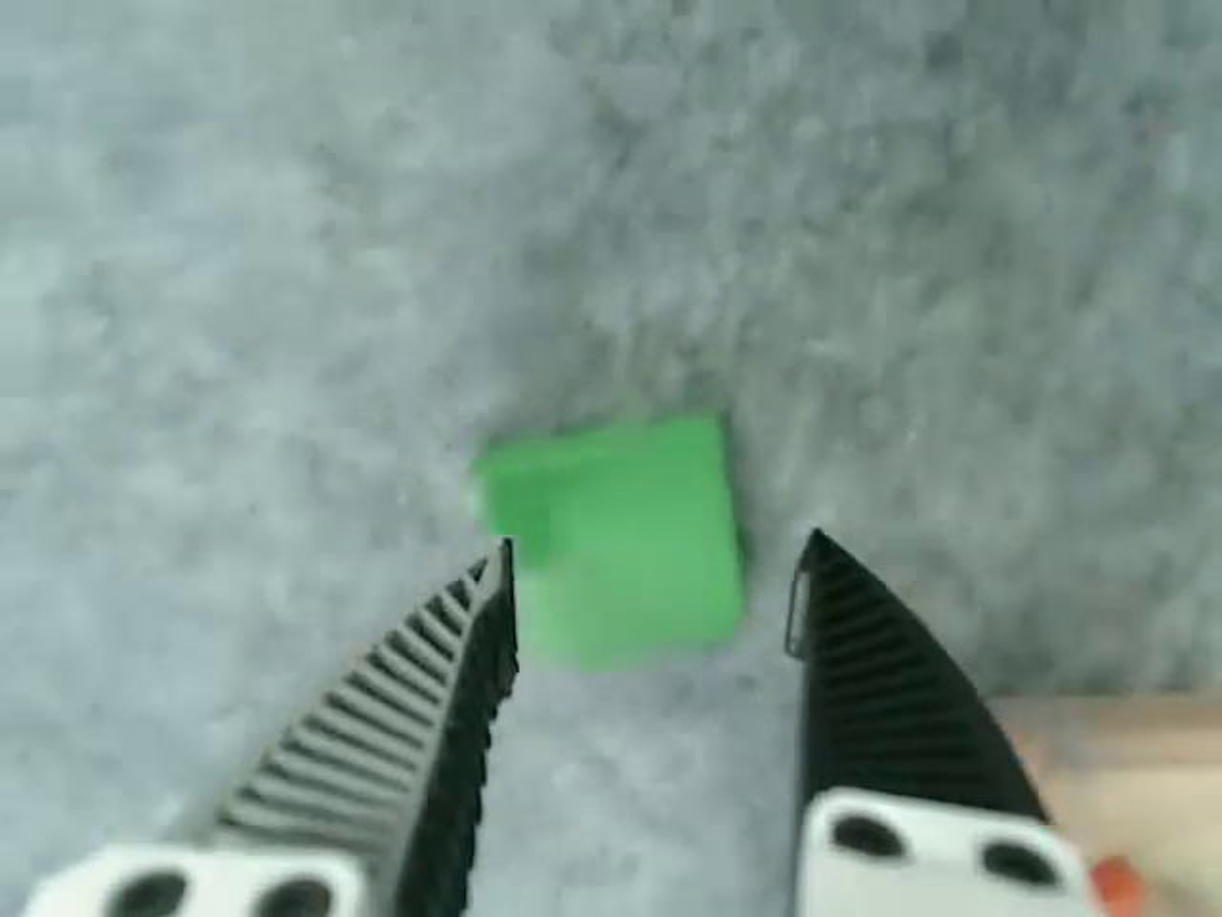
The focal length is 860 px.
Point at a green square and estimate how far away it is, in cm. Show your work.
Pixel: (615, 537)
Endpoints: (599, 427), (629, 662)
Size in the image = sqrt((629 - 599)^2 + (662 - 427)^2) = 237 px
Real size: about 3.7 cm
Distance from the camera = focal length * real size / size in the image = 860 * 3.7 / 237 = 13.4 cm
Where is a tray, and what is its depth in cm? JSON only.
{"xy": [1117, 734], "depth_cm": 14.6}
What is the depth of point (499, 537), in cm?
13.5
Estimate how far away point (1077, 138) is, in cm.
11.6
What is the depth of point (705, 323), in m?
0.124
